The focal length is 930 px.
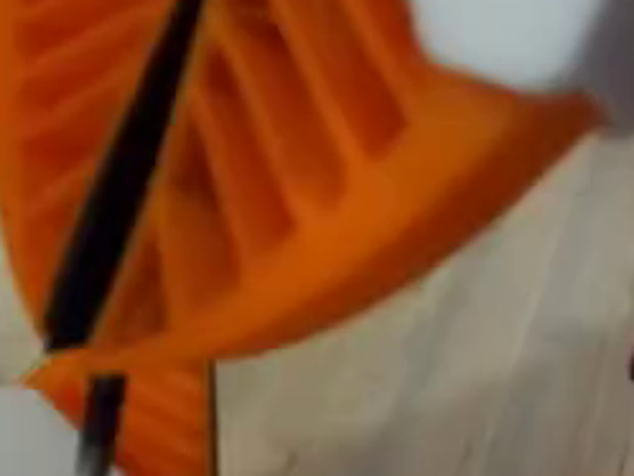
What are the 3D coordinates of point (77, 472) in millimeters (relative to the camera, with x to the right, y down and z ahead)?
(-32, 31, 120)

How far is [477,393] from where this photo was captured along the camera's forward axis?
432mm

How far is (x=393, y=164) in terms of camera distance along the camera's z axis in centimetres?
10.0

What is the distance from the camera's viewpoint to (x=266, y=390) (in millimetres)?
408

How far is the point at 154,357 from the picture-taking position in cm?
11.4

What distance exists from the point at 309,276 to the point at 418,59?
0.026 m

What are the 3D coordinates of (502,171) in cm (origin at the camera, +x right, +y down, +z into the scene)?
(1.9, -0.7, 9.8)

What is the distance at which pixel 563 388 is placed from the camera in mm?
447

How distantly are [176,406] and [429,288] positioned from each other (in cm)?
33.2

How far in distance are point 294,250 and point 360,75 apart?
0.021 meters

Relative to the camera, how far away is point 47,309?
125 mm

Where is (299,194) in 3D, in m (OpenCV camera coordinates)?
(-0.002, -0.005, 0.105)

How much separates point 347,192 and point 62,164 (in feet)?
0.153

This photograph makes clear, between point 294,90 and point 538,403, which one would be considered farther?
point 538,403

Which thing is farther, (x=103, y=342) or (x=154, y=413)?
(x=154, y=413)

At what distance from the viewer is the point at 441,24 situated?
0.301 ft

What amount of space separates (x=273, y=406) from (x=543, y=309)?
16.9cm

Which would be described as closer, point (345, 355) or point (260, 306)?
point (260, 306)

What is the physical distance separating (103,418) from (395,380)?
305 millimetres

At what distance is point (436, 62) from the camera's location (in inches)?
3.68

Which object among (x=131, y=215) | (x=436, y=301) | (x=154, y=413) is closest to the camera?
(x=131, y=215)

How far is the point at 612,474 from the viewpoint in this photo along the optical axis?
405 millimetres

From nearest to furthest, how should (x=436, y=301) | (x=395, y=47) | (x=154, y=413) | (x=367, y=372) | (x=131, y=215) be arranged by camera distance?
(x=395, y=47) → (x=131, y=215) → (x=154, y=413) → (x=367, y=372) → (x=436, y=301)
